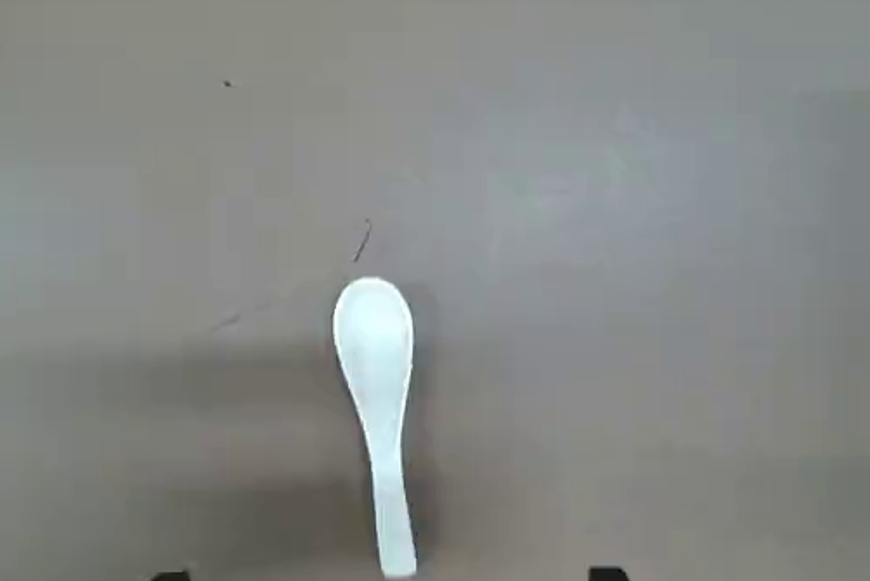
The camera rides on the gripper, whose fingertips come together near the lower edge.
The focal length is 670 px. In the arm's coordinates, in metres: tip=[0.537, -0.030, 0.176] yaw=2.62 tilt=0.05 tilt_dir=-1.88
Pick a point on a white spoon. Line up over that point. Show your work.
White spoon: at (371, 323)
Where the gripper would land: (420, 432)
Gap right in the picture ≈ -0.022 m
Gap up in the picture ≈ 0.052 m
Picture right, in the arm's axes = (cos(yaw), sin(yaw)) = (cos(2.62), sin(2.62)) = (-0.867, 0.498)
Picture up, in the arm's axes = (-sin(yaw), cos(yaw)) = (-0.498, -0.867)
Move = gap right * picture right + gap up * picture up = -0.022 * (-0.867, 0.498) + 0.052 * (-0.498, -0.867) = (-0.007, -0.056) m
New position = tip + move = (0.537, -0.030) + (-0.007, -0.056) = (0.530, -0.086) m
Length of the move = sqrt((-0.007)^2 + (-0.056)^2) = 0.056 m
Lined up already (within 0.02 m)? 0.056 >= 0.02, so no
